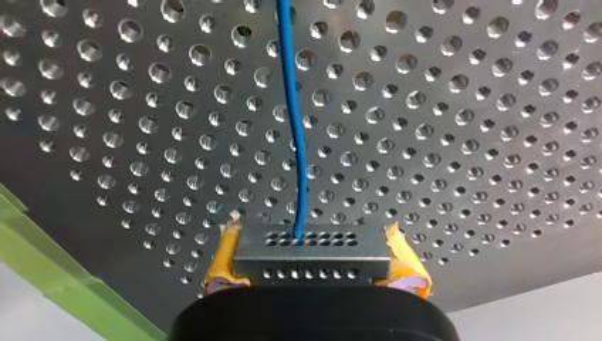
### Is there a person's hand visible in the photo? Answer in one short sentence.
No, there is no hand visible in the photo.

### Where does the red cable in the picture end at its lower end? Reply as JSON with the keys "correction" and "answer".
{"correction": "The cable is blue, not red.", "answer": "Its lower end is at the grey metal piece with holes, between the gripper's fingers."}

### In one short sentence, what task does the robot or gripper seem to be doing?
It seems to be handling a small metal piece with holes that has a cord running to it, over a perforated metal surface.

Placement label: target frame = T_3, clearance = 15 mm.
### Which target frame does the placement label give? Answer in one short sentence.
The label gives the target frame as T_3.

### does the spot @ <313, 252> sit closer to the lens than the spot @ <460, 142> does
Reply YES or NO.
YES.

